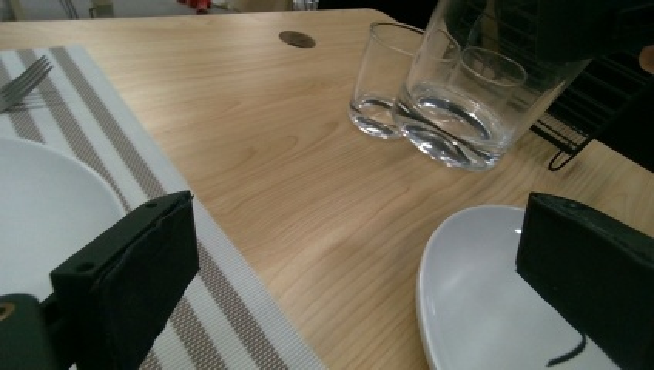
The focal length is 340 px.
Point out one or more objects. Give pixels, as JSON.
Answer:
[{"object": "standing glass", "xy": [381, 82]}, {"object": "held glass", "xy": [463, 99]}]

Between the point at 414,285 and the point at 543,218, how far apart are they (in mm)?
141

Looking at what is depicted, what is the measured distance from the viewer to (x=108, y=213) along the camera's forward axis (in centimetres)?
17.7

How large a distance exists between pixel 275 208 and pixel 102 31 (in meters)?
0.277

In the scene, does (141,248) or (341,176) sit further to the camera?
(341,176)

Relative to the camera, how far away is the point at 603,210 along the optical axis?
0.327m

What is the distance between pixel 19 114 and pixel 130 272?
254 millimetres

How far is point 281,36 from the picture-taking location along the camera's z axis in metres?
0.431

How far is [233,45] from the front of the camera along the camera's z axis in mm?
382

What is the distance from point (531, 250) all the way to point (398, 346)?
0.119 metres

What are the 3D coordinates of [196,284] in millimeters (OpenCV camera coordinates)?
(-69, 53, 178)

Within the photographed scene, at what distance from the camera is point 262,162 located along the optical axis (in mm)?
257

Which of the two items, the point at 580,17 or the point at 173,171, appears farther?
the point at 173,171

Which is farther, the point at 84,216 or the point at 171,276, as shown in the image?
the point at 84,216

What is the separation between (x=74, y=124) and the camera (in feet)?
0.780

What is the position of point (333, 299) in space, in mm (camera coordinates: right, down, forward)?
(4, 66, 192)

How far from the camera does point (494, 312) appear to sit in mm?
208

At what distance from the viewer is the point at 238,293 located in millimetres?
180
